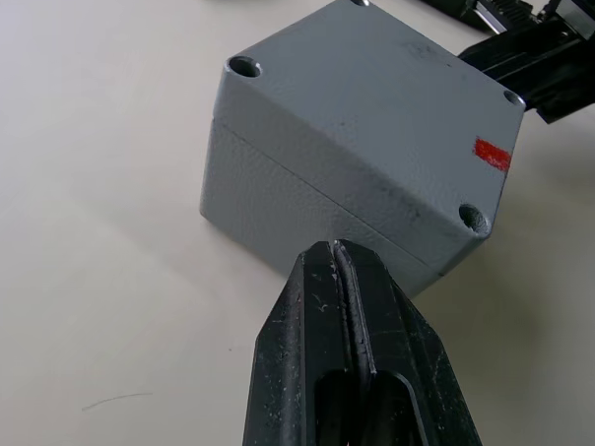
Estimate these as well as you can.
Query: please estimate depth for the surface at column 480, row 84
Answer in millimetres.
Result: 122 mm, roughly.
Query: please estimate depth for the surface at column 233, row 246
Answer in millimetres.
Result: 132 mm, roughly.
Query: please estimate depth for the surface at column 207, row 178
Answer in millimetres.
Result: 109 mm, roughly.
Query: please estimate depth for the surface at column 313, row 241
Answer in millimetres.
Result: 105 mm, roughly.
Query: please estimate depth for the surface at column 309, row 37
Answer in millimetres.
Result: 106 mm, roughly.
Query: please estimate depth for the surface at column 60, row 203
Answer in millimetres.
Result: 124 mm, roughly.
